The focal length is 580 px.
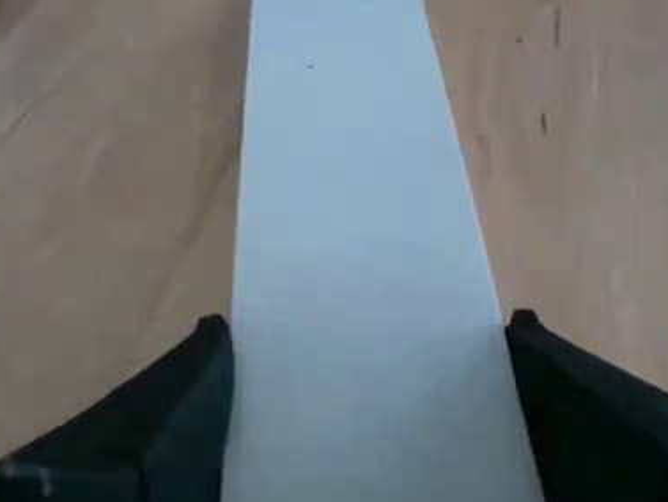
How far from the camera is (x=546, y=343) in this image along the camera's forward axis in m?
0.094

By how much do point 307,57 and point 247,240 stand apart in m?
0.050

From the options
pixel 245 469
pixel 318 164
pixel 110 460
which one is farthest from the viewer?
pixel 318 164

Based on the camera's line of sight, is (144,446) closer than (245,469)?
Yes

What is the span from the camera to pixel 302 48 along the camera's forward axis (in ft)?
0.429

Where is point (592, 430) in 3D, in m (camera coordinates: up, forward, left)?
(-0.023, 0.075, -0.033)

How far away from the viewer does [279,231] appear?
10.4 cm

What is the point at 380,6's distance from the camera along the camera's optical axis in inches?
5.50

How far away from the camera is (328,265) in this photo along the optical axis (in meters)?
0.101

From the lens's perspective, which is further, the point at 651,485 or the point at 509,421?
the point at 509,421

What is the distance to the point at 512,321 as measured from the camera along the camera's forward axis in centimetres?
10.5

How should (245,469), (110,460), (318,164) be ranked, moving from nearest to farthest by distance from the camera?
1. (110,460)
2. (245,469)
3. (318,164)

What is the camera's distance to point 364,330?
95 mm

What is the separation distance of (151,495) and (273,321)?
1.50 inches

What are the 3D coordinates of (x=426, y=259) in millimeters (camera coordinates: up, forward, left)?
(-2, 102, -16)

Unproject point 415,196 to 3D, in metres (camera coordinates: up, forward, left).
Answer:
(0.010, 0.109, -0.015)

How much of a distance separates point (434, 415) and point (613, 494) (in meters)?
0.026

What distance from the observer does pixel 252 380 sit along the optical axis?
3.55 inches

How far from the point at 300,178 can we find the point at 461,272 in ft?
0.115

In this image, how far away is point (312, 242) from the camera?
103 mm

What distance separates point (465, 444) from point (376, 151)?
0.188ft

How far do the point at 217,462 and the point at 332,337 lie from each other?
0.026 metres
